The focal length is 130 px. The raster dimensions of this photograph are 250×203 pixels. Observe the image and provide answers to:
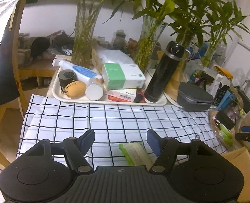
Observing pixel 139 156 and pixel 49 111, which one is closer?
pixel 139 156

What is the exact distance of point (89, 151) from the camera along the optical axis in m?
0.268

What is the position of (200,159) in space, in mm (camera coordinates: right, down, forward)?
(47, 36, 62)

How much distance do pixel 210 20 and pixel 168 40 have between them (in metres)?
0.550

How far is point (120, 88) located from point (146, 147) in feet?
0.690

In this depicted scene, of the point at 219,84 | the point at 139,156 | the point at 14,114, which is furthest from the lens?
the point at 14,114

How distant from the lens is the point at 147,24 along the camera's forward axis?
42.2cm

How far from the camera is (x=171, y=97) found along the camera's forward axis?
1.743 feet

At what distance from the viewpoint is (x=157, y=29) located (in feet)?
1.382

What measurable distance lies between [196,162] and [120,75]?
0.361m

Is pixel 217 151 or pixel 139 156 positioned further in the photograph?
pixel 217 151

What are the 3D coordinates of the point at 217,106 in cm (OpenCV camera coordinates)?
(58.8, 2.9, 63.5)

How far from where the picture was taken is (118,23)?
2.755 feet

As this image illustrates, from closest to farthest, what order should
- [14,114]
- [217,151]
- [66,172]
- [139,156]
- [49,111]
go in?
[66,172] < [139,156] < [49,111] < [217,151] < [14,114]

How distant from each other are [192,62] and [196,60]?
0.125 feet

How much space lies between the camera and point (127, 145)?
0.297m

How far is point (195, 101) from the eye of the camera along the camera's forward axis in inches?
18.16

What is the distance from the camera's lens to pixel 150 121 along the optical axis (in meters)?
0.404

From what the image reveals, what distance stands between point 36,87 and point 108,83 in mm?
592

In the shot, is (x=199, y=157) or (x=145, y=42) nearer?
(x=199, y=157)

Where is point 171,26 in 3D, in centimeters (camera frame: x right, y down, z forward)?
(20.8, -33.5, 45.5)

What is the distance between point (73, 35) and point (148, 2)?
68.2 cm

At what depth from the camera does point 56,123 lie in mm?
290
